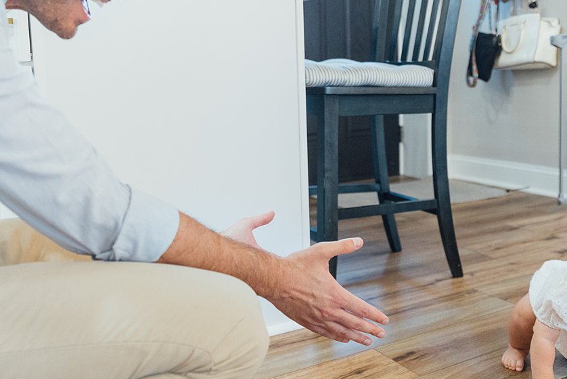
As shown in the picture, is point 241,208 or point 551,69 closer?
point 241,208

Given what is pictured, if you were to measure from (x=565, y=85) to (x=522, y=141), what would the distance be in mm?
388

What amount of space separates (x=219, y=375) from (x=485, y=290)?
4.00 feet

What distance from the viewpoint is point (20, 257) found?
3.38 ft

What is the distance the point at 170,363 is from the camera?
752 mm

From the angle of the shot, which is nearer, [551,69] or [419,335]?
[419,335]

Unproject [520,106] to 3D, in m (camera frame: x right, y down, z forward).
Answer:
(1.21, -0.42, 3.33)

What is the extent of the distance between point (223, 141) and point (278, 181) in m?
0.17

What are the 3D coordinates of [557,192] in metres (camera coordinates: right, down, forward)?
(1.31, 0.02, 3.14)

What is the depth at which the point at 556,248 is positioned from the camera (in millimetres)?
2209

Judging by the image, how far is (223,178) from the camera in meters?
1.53

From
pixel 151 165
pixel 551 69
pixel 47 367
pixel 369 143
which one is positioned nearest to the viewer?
pixel 47 367

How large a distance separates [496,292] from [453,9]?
79cm

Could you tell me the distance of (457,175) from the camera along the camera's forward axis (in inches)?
149

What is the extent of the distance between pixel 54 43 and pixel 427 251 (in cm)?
138

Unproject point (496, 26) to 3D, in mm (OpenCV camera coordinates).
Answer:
(1073, -816, 3283)

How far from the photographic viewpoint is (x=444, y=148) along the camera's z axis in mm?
1912

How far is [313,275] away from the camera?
88 centimetres

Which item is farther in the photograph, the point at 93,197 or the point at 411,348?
the point at 411,348

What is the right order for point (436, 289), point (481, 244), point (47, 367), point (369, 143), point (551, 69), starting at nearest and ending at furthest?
point (47, 367), point (436, 289), point (481, 244), point (551, 69), point (369, 143)

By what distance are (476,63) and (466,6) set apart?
0.46 metres

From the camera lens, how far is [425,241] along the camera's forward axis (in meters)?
2.39

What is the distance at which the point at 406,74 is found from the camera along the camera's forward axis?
1.81 meters
